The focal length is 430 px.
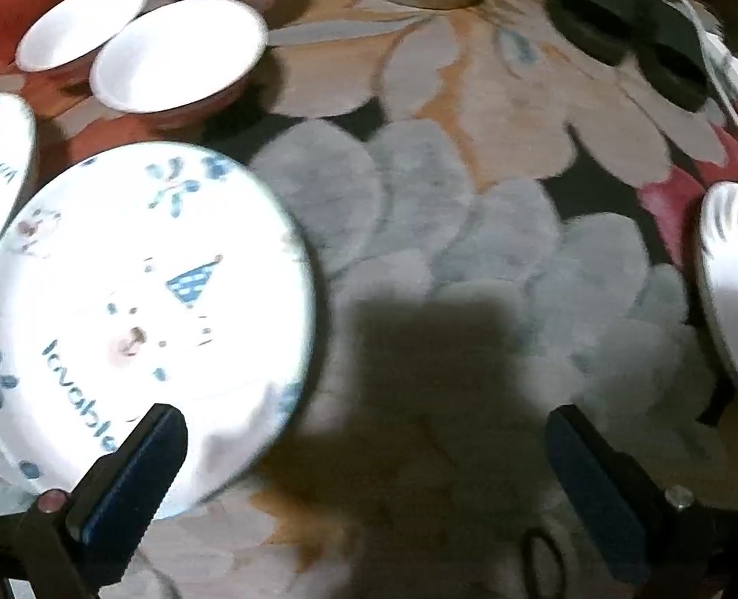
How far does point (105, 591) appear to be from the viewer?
156 mm

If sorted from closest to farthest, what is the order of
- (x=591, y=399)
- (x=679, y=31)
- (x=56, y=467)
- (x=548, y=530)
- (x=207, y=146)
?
1. (x=56, y=467)
2. (x=548, y=530)
3. (x=591, y=399)
4. (x=207, y=146)
5. (x=679, y=31)

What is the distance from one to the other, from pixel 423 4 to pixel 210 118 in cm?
21.1

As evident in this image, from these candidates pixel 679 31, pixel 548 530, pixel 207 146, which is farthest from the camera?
pixel 679 31

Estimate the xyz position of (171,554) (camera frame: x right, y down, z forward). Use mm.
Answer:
(-98, 127, 170)

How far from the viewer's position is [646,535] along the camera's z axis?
0.188 ft

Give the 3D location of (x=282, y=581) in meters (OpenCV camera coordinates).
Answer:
(-0.042, 0.137, 0.173)

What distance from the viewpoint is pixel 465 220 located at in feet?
0.802

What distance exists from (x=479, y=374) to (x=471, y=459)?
4.5 centimetres

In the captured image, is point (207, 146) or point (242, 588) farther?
point (207, 146)

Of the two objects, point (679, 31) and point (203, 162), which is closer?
point (203, 162)

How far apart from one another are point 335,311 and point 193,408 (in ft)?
0.285

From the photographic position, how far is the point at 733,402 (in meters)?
0.225

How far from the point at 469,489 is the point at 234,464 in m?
0.114

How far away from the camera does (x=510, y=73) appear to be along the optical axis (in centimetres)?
29.4

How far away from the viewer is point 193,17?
22.7 centimetres

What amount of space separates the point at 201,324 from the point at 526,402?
17.2 cm

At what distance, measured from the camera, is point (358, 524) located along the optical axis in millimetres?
187

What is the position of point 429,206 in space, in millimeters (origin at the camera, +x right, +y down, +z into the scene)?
(35, -54, 245)

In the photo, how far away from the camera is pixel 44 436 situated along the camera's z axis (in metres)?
0.164

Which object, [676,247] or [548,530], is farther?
[676,247]

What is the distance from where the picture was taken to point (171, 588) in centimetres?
16.3

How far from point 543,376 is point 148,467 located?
0.653ft
